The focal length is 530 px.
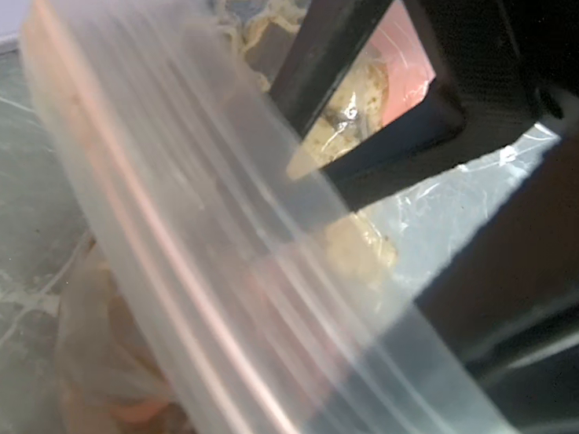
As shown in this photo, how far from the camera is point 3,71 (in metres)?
0.169

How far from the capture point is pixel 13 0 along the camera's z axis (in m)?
0.176

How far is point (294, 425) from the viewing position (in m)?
0.071

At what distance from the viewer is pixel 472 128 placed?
123 millimetres

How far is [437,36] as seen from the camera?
108mm

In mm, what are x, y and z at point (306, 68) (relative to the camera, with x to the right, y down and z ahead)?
(3, -28, 104)

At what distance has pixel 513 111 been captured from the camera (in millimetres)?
123

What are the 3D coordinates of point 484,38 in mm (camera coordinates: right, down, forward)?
(42, -36, 112)

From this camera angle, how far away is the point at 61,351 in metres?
0.153

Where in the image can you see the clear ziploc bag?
[225, 260]

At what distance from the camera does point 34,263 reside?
0.157 meters
